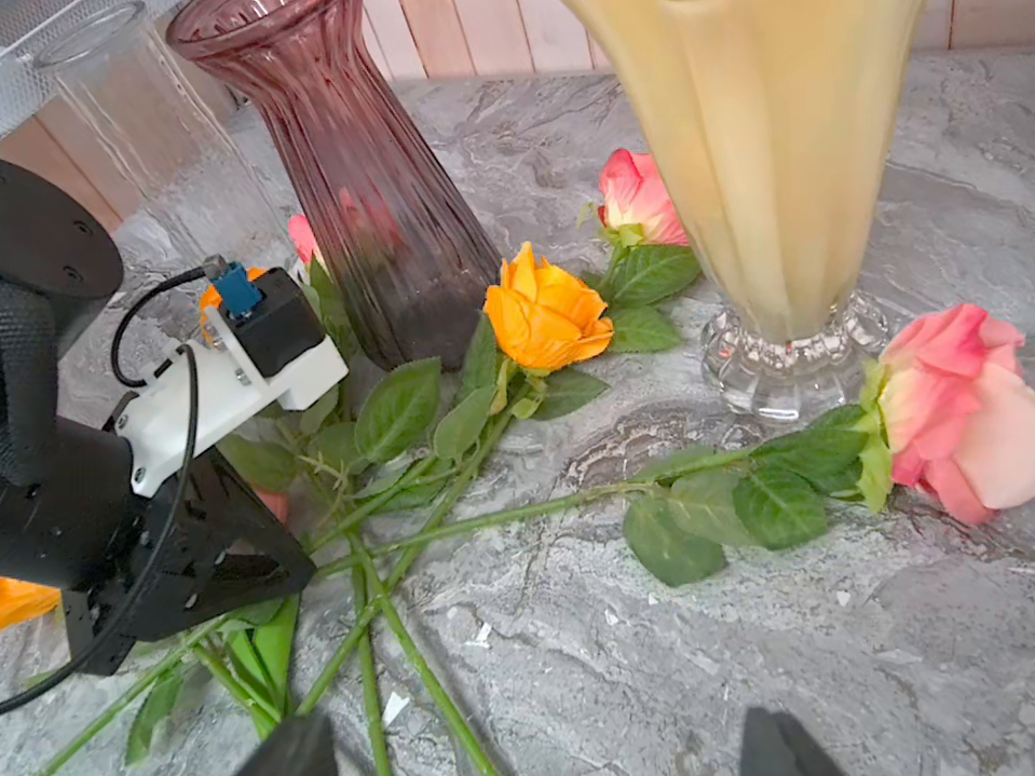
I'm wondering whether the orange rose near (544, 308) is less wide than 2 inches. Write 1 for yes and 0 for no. 0
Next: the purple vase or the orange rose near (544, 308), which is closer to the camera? The purple vase
